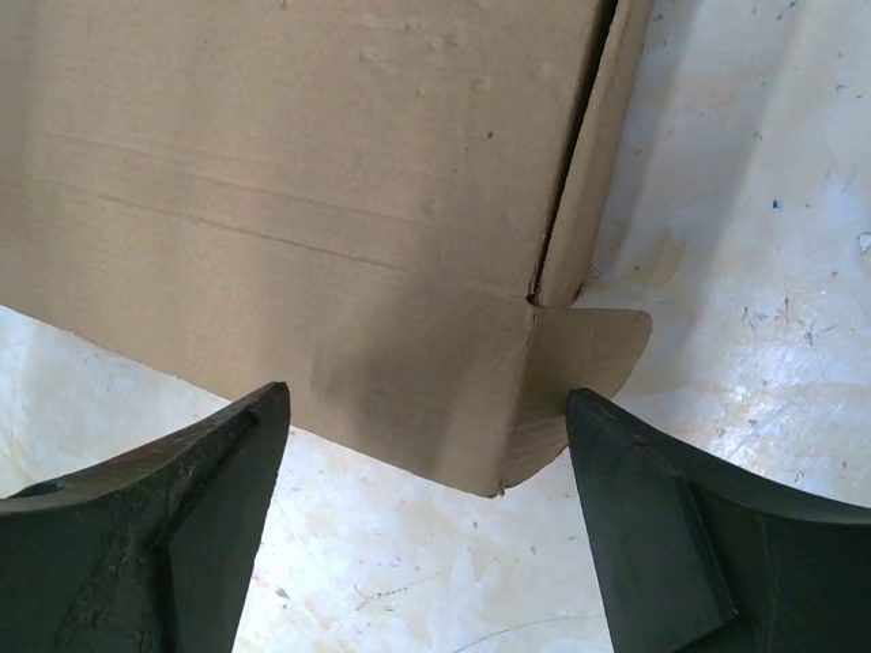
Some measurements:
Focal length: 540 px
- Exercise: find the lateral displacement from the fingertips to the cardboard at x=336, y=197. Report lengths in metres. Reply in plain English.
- Something like 0.023 m to the left.
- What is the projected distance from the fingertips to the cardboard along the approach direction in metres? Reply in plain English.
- Roughly 0.040 m ahead of the tips.
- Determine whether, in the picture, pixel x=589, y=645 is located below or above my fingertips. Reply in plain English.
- Pixel x=589, y=645 appears below the fingertips in the picture.
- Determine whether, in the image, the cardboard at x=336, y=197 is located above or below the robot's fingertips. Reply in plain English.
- In the image, the cardboard at x=336, y=197 is above the robot's fingertips.
